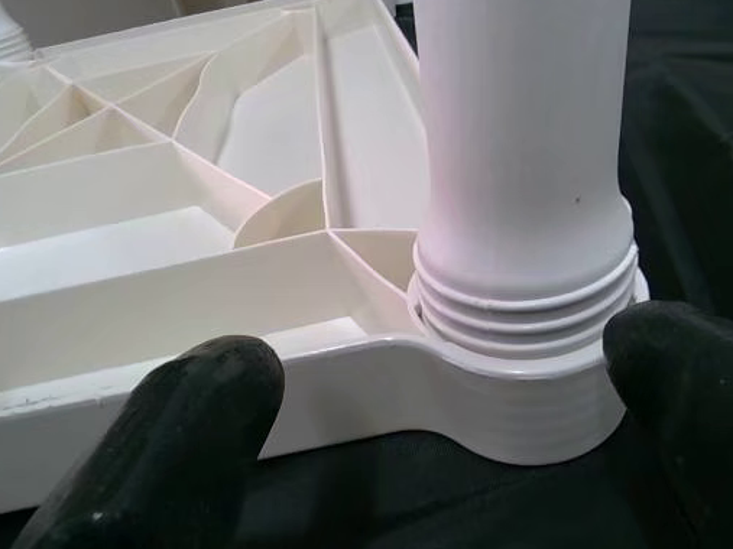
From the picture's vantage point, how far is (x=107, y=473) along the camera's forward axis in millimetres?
62

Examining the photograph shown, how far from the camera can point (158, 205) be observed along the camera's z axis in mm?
243

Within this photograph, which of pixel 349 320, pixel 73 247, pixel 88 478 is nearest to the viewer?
pixel 88 478

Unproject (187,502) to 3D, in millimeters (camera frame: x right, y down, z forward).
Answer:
(-20, 26, 66)

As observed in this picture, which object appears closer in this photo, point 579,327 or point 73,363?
point 579,327

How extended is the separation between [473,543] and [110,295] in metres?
0.11

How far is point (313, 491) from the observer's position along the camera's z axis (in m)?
0.14

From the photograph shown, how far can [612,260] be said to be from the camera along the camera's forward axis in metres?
0.10

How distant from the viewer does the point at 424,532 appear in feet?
0.41

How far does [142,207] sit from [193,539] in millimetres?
199

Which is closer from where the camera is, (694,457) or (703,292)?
(694,457)

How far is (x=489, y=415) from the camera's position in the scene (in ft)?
0.40

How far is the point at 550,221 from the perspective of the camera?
9.8 cm

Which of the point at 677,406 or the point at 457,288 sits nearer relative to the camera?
the point at 677,406

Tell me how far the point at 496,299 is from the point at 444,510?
53mm

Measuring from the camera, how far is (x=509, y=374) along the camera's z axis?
0.11 meters

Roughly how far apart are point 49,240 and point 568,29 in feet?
0.74

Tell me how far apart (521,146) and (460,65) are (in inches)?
0.62

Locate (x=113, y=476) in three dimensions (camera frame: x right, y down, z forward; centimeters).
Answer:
(-2.6, 2.1, 6.2)

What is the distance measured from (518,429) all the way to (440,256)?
42mm

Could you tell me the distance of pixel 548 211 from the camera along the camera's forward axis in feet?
0.32

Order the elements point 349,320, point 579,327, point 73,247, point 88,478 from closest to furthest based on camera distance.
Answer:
point 88,478
point 579,327
point 349,320
point 73,247

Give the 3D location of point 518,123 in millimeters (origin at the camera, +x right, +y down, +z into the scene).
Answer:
(24, -24, 90)
